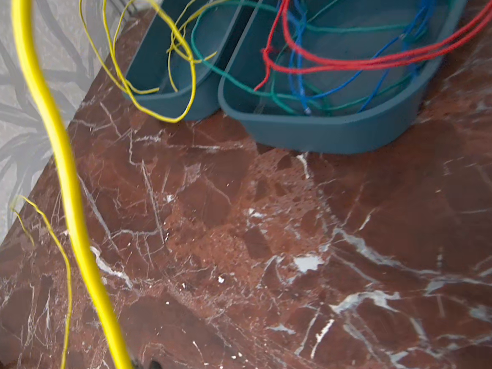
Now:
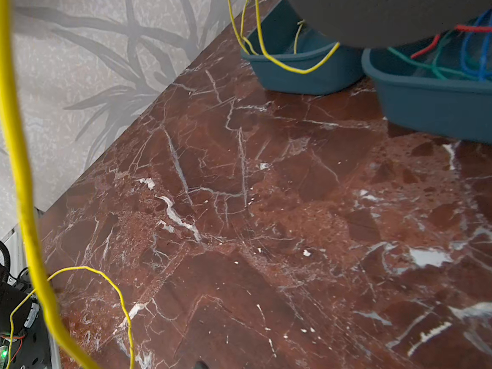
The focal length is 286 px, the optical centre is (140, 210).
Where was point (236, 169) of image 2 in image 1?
[147, 205]
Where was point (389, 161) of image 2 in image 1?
[264, 177]
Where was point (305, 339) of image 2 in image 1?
[237, 365]
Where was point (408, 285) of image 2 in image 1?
[299, 293]
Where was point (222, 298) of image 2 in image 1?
[163, 343]
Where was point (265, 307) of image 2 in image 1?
[200, 342]
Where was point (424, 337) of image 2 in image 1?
[318, 337]
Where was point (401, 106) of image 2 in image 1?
[258, 133]
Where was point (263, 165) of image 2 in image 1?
[169, 198]
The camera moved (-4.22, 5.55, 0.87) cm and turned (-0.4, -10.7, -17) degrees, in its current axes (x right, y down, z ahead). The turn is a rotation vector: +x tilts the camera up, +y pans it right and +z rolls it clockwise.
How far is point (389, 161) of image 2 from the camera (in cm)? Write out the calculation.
In image 1: (264, 177)
Lens distortion: small
Corrected for the turn = (264, 177) rotated by (0.4, 10.7, 17) degrees = (339, 222)
Shift in y = 222 − 161 = 61 px
Pixels from centre = 222 − 210 = 12 px
Depth = (focal length × move down − pixels from centre × move ahead) / shift = (286 × 5.55 − 12 × 0.87) / 61 = (1587.3 − 10.44) / 61 = 1576.86 / 61 = 25.9 cm
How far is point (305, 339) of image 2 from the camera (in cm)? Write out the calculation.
In image 1: (237, 365)
Lens distortion: small, but non-square pixels can throw off triangulation
Depth by eye ≈ 22.4 cm
